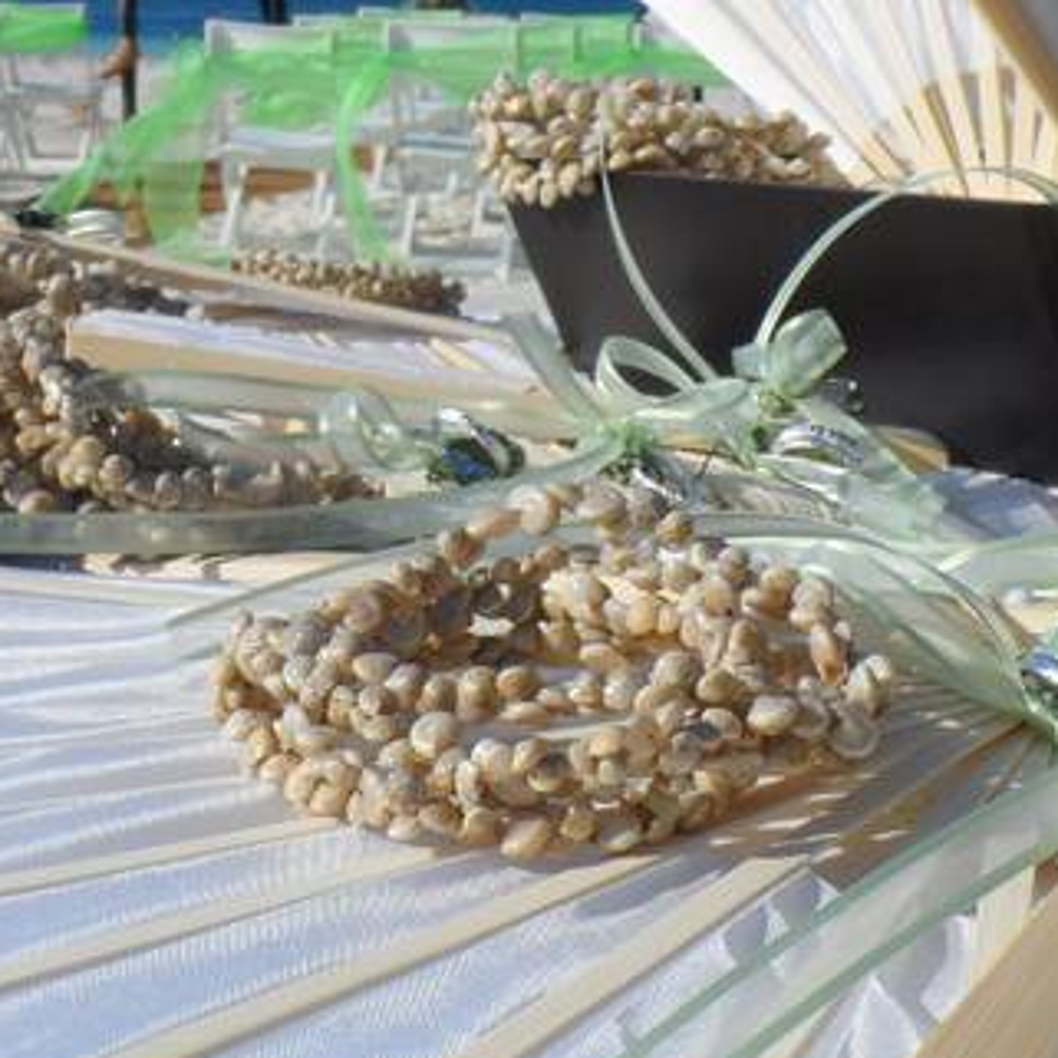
Input: How far is the shell lei at (548, 680) from the spot at (1036, 832)?
Output: around 11.4cm
Input: What's the distance to the shell lei at (548, 680) from the camera position?
Output: around 66.5cm
Input: Measure the straight-line distance from the spot at (611, 617) to the spot at (746, 634).
Output: around 3.2cm
Input: What's the z-distance of the spot at (746, 634) from the camera?
Output: around 64.4cm
Input: The spot at (496, 594) — depth?
Output: around 67.6cm
Input: What distance separates the spot at (611, 617) from the camera?
Output: around 65.8cm
